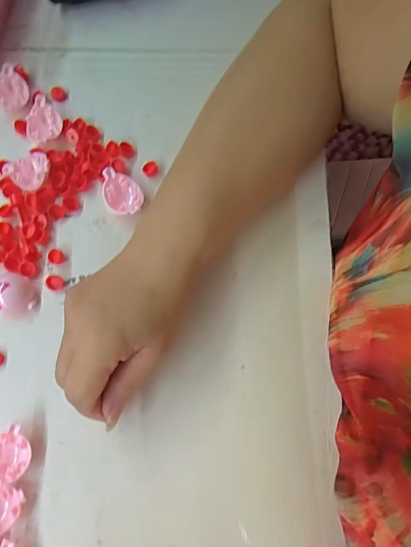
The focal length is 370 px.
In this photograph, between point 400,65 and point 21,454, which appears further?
point 400,65

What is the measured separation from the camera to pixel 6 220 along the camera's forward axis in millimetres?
286

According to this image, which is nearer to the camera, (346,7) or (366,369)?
(366,369)

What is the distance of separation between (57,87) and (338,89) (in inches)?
8.88

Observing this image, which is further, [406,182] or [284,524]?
[406,182]

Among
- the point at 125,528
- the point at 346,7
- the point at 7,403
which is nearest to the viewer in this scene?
the point at 125,528

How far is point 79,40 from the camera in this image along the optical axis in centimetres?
34.8

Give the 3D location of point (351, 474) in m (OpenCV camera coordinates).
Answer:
(0.087, 0.123, 0.216)

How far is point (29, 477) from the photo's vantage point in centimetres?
23.2

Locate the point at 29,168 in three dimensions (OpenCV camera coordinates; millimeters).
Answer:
(-143, -82, 299)

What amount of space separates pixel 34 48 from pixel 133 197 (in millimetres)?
172

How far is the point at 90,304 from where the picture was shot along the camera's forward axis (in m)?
0.214

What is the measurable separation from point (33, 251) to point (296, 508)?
0.870 ft

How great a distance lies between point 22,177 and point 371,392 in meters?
0.302

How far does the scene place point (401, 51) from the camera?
283 mm

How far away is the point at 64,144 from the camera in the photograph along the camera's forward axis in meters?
0.312

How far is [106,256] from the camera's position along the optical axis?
286 mm

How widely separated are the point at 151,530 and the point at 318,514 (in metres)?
0.114

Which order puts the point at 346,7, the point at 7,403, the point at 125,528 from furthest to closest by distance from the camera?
the point at 346,7 → the point at 7,403 → the point at 125,528

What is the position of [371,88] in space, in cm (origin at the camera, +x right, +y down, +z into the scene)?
(11.7, -12.9, 29.6)

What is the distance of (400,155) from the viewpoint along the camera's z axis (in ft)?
0.918

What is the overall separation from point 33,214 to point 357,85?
0.849 feet

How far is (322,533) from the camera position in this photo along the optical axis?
23.3cm
